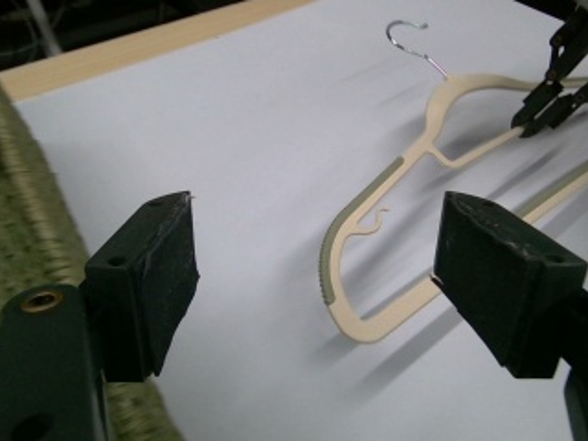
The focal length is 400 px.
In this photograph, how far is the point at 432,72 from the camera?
1.421ft

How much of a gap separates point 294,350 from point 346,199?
0.420 feet

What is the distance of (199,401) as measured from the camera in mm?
217

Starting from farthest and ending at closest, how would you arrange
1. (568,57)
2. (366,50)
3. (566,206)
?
(366,50) → (566,206) → (568,57)

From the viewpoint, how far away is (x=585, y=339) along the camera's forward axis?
0.221 ft

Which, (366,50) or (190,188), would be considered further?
(366,50)

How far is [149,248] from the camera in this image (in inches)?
3.04

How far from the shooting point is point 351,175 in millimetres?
331

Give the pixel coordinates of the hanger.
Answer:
[359, 201]

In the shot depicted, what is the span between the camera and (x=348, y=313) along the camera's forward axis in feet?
0.688

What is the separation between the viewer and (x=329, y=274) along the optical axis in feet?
0.708

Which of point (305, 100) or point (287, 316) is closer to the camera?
point (287, 316)

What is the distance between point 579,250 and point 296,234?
8.25 inches

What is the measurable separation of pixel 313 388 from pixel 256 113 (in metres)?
0.253

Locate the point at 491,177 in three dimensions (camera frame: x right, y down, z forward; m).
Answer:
(0.167, -0.037, 0.338)

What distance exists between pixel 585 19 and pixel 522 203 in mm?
132

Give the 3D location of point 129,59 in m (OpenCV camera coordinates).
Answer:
(-0.183, -0.179, 0.440)

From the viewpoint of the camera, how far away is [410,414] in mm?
218
